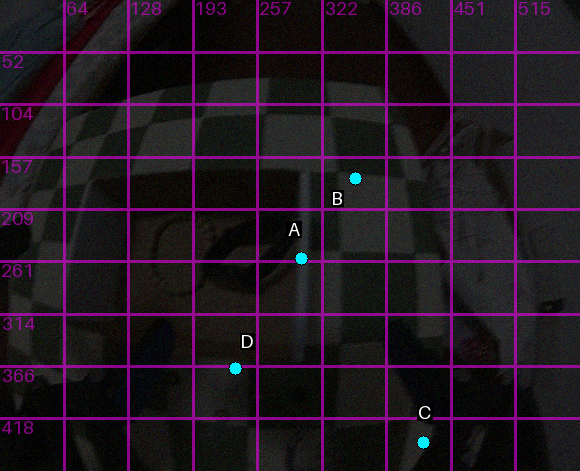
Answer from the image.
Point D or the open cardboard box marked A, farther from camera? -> point D
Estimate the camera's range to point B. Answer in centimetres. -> 24.6
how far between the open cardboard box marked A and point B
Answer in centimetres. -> 13.8
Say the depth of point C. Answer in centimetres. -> 16.3
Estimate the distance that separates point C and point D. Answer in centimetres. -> 21.0
